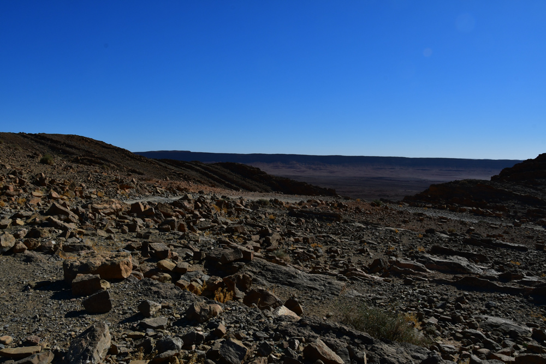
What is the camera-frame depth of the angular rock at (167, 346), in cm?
380.3
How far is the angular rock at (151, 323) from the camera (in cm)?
433.2
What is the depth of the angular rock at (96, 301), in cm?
459.0
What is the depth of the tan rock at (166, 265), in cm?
692.2
